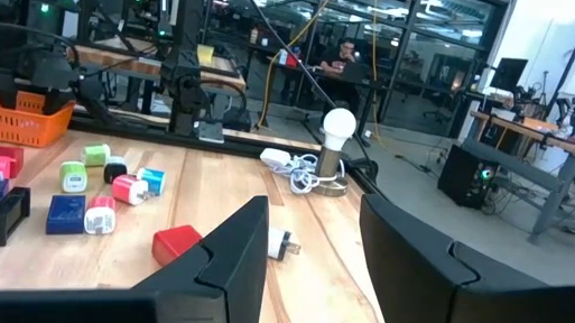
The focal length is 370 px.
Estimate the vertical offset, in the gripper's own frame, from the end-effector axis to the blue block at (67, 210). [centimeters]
down 14.2
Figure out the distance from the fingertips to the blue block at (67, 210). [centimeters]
39.4
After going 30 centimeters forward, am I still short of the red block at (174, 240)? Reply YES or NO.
NO.
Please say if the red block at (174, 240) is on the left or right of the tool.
left
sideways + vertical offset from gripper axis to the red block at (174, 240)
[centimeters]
left 13.2, down 16.1
